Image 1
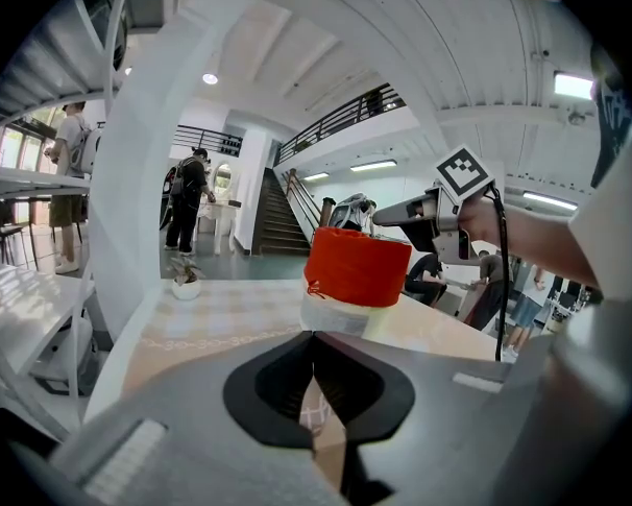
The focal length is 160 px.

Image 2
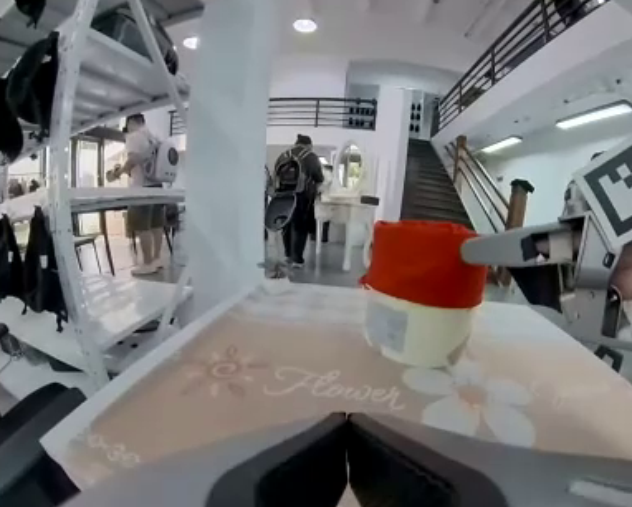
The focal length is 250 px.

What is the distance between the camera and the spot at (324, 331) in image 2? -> Maybe 0.41m.
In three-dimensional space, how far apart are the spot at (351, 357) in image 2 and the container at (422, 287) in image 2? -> Best guess: 0.14m.
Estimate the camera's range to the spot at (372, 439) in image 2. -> Close to 0.07m.
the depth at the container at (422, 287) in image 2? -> Its depth is about 0.29m.
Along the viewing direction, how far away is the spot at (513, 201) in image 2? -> It's about 2.49m away.
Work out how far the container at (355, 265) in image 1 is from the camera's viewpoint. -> Roughly 0.21m.
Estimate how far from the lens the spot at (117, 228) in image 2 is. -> Approximately 3.68m.
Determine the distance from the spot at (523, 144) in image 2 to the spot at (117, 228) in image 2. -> It comes to 6.96m.
